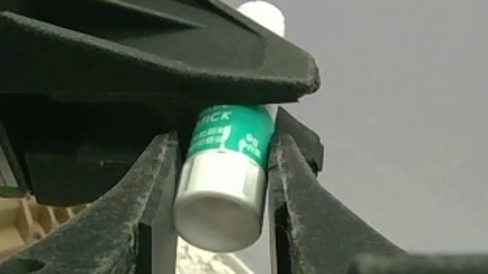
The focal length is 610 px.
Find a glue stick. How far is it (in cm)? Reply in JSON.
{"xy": [220, 202], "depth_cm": 12.2}
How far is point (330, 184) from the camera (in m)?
0.769
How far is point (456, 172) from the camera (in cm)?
65.3
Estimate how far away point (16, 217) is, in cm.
49.2
